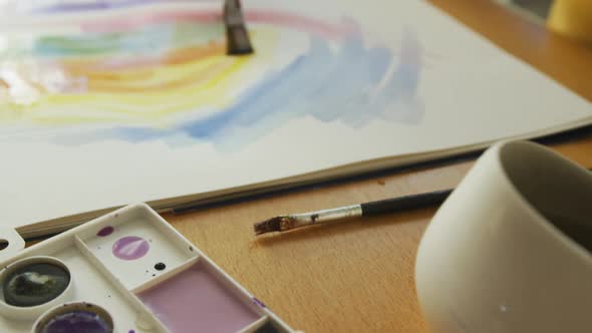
[request] The paintbrush at x=351, y=211 vs pixel x=452, y=61: is the first one farther from the camera?
[reply] No
[request] I'm trying to tell which is farther from the camera, pixel x=218, y=24 or the dark brush handle at x=404, y=203.
[reply] Pixel x=218, y=24
[request] How far are pixel x=332, y=196 and the paintbrush at x=351, y=211 from each other (cm)?
[reply] 2 centimetres
[request] From where this photo was taken, how far away is pixel x=501, y=239 (cm)?
[reply] 34 centimetres
[request] Along the viewing direction, how far away is pixel x=332, y=196 (cm)?
[reply] 47 centimetres
